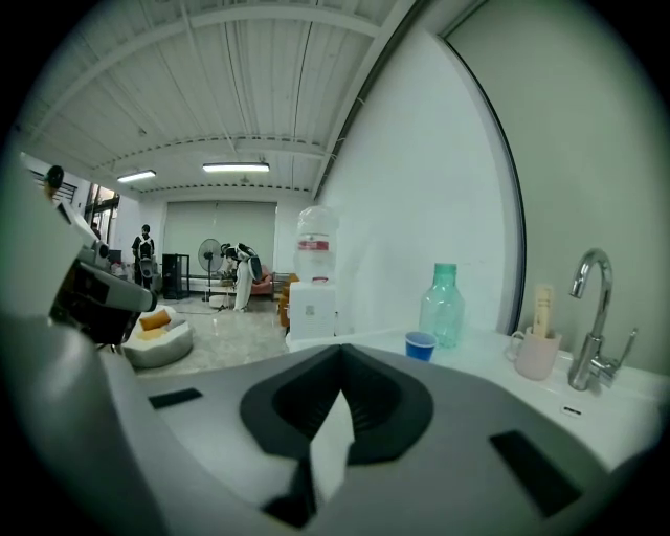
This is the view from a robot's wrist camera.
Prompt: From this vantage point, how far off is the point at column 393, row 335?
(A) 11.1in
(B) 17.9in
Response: B

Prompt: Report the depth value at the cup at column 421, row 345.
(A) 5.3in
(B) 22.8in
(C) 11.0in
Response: C

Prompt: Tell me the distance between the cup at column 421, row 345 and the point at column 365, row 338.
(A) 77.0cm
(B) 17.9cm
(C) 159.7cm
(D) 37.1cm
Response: B

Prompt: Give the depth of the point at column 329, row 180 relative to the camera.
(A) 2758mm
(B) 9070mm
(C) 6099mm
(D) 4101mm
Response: A

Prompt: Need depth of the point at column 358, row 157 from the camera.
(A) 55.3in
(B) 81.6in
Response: A

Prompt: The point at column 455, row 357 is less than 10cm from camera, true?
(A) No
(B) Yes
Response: A

